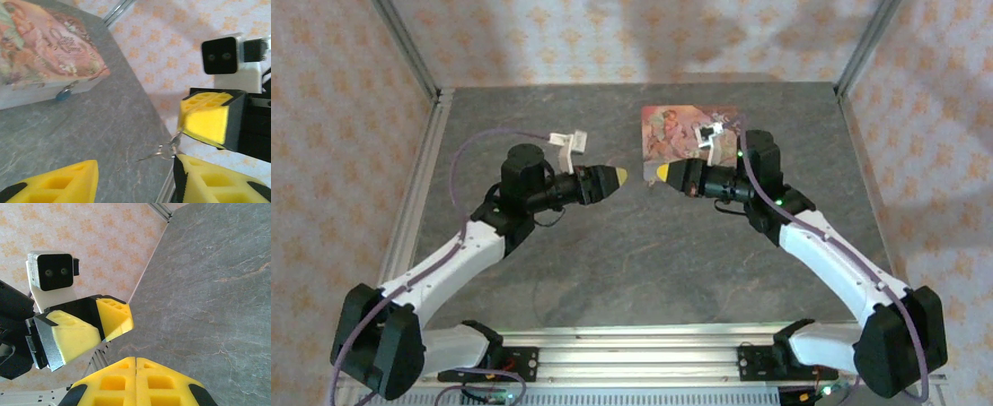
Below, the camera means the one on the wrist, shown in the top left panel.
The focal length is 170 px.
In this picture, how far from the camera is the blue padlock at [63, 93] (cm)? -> roughly 34 cm
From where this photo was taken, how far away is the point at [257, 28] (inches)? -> roughly 22 in
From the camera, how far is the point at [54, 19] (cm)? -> roughly 36 cm
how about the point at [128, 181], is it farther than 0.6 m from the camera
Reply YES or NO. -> NO
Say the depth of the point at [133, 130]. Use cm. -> roughly 54 cm
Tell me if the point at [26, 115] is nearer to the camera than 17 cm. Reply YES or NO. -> NO
